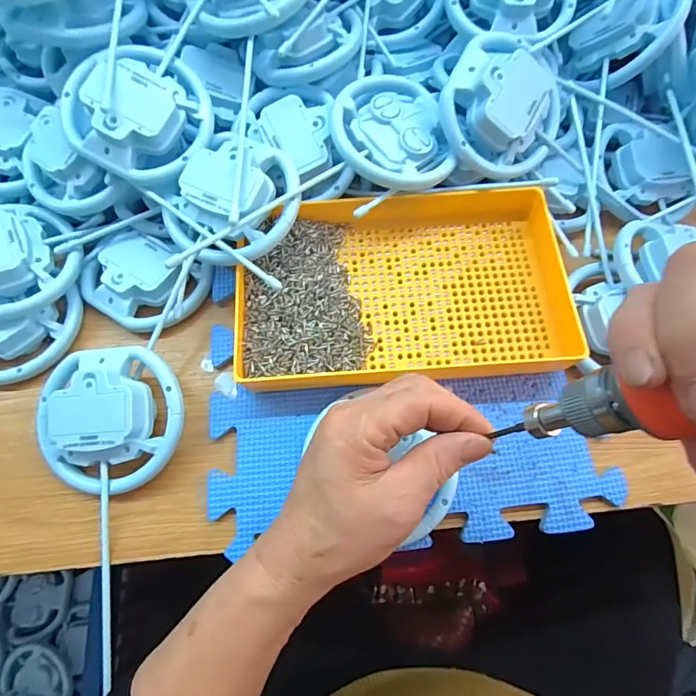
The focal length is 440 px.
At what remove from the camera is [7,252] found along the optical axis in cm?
32.1

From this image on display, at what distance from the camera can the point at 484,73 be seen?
1.044 ft

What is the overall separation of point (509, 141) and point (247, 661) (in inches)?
14.47

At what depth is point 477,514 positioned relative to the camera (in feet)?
0.983

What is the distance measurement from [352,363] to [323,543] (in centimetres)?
14.9

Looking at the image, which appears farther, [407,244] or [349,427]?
[407,244]

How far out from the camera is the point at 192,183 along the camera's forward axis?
31.5cm

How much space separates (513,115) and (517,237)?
9.3cm

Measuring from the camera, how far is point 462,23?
361 mm

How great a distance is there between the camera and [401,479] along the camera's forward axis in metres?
0.204

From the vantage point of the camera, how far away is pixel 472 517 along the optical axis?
0.981ft

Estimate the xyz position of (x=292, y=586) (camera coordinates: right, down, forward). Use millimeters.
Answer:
(-25, 107, 198)

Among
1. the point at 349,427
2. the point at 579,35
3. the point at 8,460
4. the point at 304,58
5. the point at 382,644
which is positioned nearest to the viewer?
the point at 349,427

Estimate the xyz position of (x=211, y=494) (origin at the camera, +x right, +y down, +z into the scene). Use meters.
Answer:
(-0.093, 0.101, 0.302)

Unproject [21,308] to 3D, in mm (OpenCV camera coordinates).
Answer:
(-242, -29, 327)

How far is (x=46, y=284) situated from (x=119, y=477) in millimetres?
156

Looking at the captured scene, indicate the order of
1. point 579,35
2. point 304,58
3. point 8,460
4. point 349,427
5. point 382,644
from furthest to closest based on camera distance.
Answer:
point 382,644 → point 579,35 → point 304,58 → point 8,460 → point 349,427

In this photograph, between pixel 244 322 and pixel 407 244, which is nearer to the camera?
pixel 244 322

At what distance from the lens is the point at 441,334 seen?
33.7cm

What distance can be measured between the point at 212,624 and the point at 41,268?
0.283 metres

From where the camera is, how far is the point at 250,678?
202 mm

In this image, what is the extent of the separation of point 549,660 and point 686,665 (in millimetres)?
365

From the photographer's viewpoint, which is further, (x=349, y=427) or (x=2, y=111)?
(x=2, y=111)
